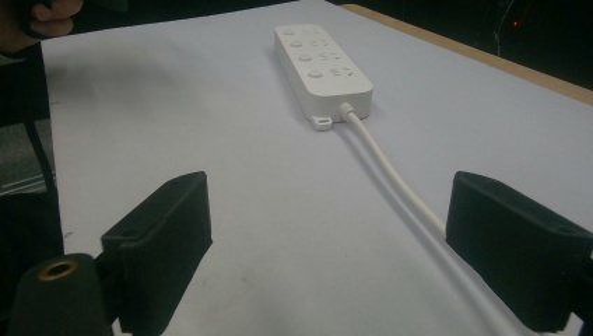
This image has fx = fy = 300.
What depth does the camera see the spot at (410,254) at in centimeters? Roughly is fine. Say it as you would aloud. nineteen centimetres
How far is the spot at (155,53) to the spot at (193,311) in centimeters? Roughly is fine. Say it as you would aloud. thirty-six centimetres
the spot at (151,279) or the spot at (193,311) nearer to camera the spot at (151,279)
